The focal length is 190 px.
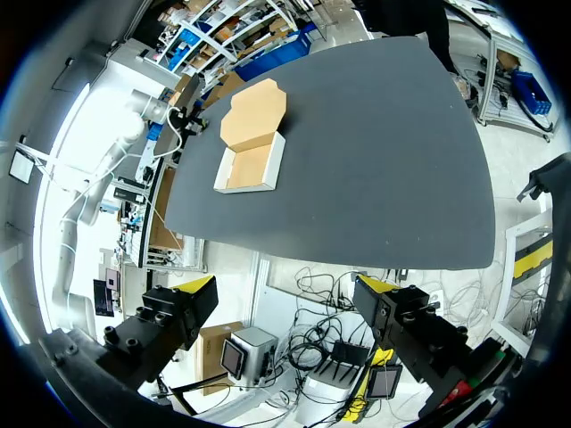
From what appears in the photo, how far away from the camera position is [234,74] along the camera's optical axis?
179.2cm

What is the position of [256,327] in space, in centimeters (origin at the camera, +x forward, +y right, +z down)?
(112.5, -21.3, 79.0)

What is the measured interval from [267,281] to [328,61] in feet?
4.29

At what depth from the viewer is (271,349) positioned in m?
0.96

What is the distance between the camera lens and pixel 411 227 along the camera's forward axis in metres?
0.26

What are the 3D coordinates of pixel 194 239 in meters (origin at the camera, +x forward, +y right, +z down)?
(1.674, -0.912, 0.247)

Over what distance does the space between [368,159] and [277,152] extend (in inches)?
8.40

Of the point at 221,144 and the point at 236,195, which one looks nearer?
the point at 236,195

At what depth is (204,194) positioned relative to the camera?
2.033 feet

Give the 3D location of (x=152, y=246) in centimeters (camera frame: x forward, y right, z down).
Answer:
(138.5, -124.0, 29.7)

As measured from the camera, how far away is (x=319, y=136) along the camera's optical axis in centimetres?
39.9

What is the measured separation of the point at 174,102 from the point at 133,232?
1.71 meters

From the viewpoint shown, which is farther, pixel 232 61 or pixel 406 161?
pixel 232 61

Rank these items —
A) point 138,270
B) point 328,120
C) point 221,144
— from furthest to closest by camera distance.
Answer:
point 138,270 → point 221,144 → point 328,120

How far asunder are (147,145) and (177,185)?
2129mm

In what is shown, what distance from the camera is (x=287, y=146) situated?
447mm

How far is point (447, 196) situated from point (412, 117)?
17.6 cm

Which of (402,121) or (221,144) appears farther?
(221,144)

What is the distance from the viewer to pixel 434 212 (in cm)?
23.6

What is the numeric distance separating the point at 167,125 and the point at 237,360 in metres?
2.24

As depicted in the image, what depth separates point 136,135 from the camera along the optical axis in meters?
0.52

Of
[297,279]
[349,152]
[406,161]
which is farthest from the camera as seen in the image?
[297,279]

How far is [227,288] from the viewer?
1518 mm
